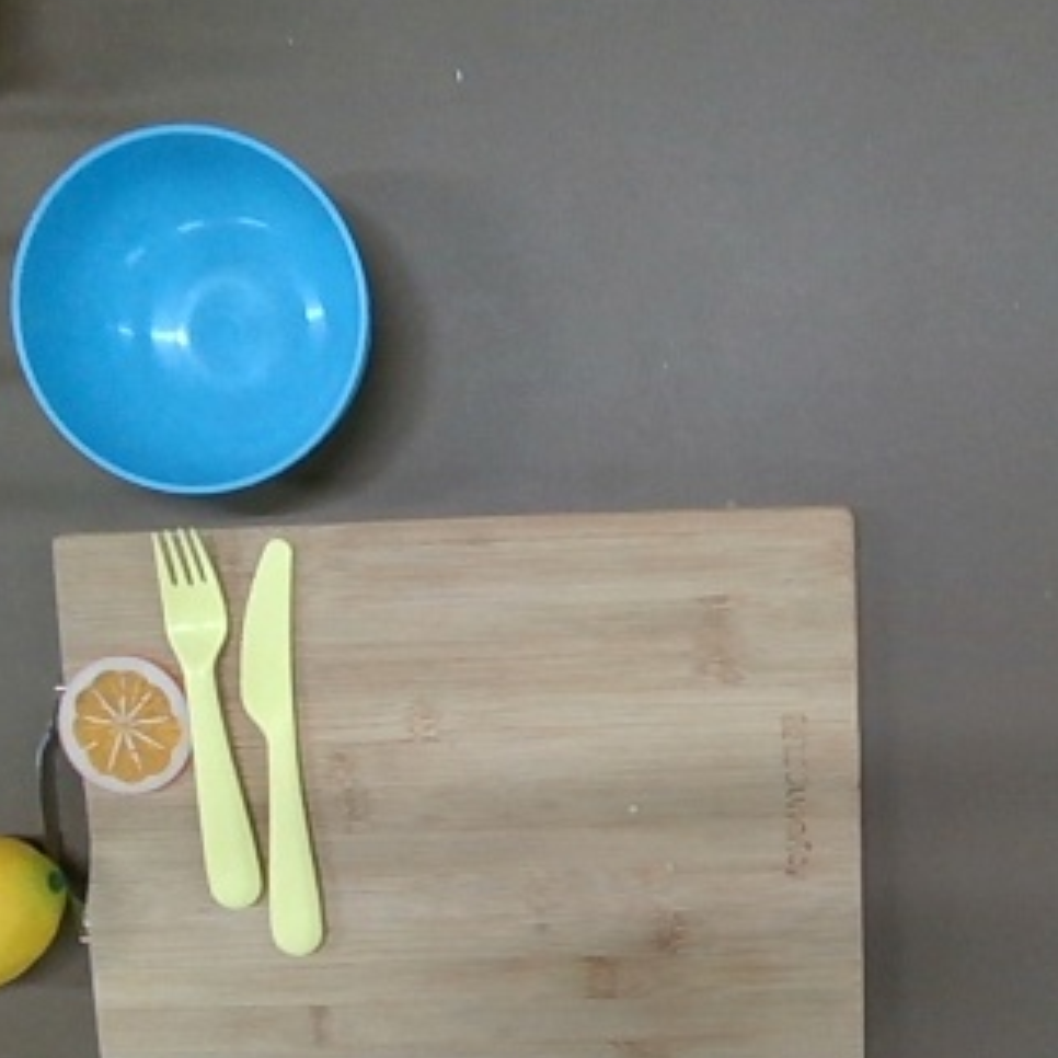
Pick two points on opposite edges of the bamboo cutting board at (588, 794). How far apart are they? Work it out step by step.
Physical size ≈ 32.4 cm
Edges: (91, 803), (859, 790)
Size in pixels = √((859 − 91)² + (803 − 790)²) = 768 px
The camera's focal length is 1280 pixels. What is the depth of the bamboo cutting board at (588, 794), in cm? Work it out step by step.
Depth = focal length × physical size ÷ size in pixels = 1280 × 32.4 ÷ 768 = 54.0 cm
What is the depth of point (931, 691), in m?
0.53
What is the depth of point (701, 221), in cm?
51.4
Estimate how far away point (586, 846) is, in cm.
53.3
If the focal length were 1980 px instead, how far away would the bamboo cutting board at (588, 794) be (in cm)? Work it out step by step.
Depth = focal length × physical size ÷ size in pixels = 1980 × 32.4 ÷ 768 = 83.5 cm
